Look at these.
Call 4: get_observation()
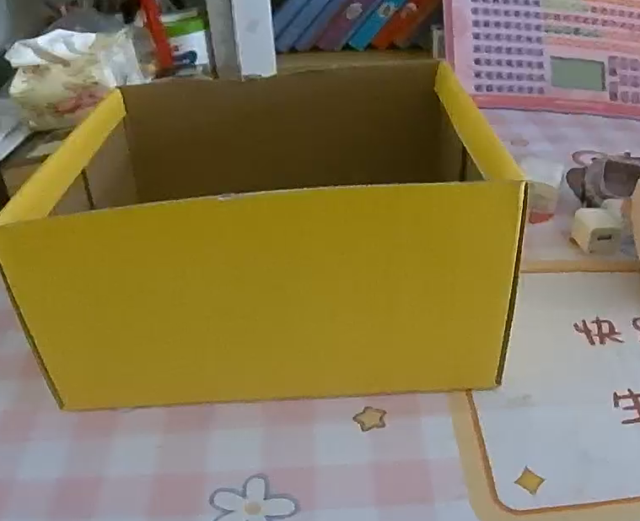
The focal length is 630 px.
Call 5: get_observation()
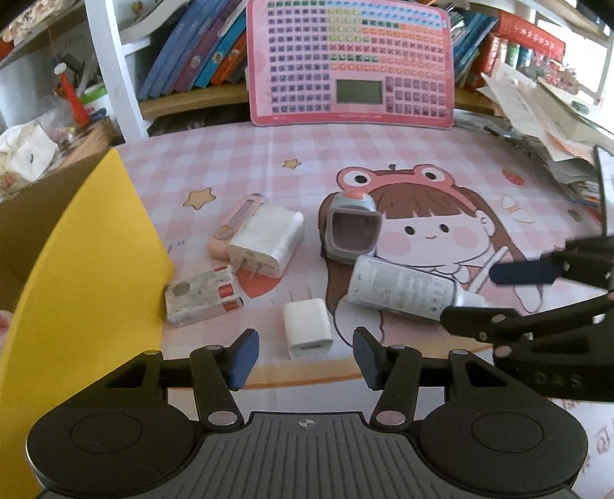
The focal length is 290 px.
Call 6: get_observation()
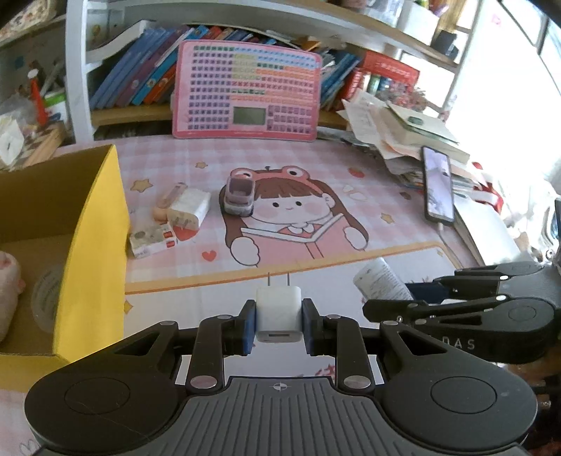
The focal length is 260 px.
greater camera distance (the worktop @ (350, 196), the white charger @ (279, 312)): worktop
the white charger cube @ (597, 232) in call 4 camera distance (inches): 16.4
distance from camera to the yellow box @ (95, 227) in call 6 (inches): 6.6
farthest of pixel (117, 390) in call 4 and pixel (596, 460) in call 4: pixel (117, 390) in call 4
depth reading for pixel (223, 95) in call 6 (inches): 18.4
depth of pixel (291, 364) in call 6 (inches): 9.0
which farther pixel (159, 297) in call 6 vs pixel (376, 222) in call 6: pixel (376, 222) in call 6
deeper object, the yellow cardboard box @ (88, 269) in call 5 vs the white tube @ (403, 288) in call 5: white tube
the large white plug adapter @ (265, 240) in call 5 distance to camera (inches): 8.1
